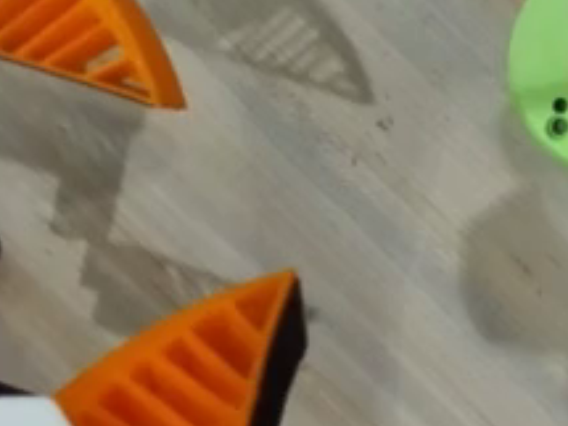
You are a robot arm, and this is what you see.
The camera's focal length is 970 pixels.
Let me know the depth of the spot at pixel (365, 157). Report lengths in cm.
42.3 centimeters

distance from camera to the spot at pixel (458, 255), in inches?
16.3 inches

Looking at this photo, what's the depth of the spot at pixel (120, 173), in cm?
46.7 centimeters

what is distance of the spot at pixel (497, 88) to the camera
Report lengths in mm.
398 millimeters

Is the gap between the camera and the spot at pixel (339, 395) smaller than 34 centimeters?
nope

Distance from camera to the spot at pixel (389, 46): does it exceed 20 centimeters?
yep

